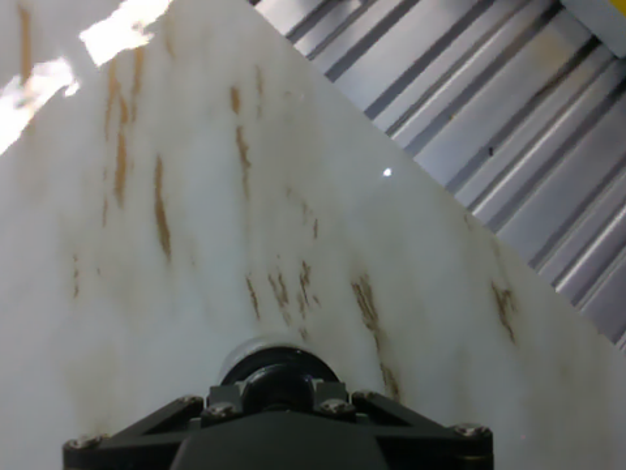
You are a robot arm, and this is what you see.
Is the spot at pixel <205, 338> in excess of 8 in from the lens? (yes/no)
Answer: Yes
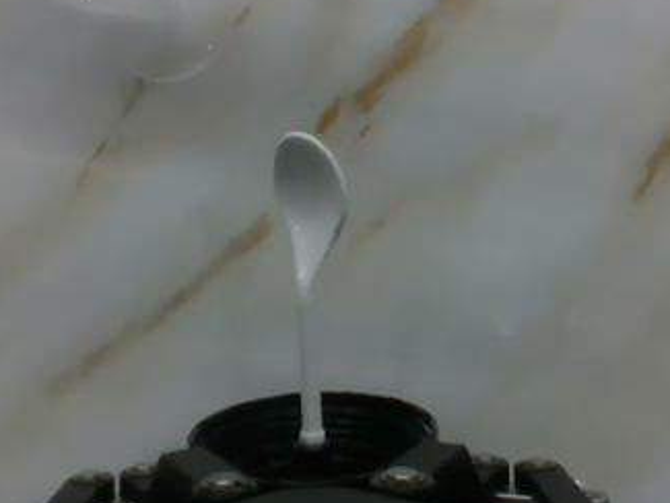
Is the spot at pixel <102, 419> in excess of 20 in from the lens? (yes/no)
Answer: No
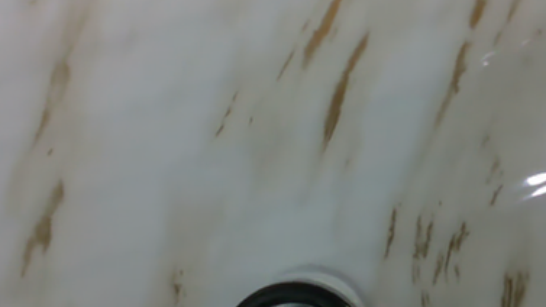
Is the spot at pixel <313, 151> in excess of 6 in from the lens? (yes/no)
Answer: Yes
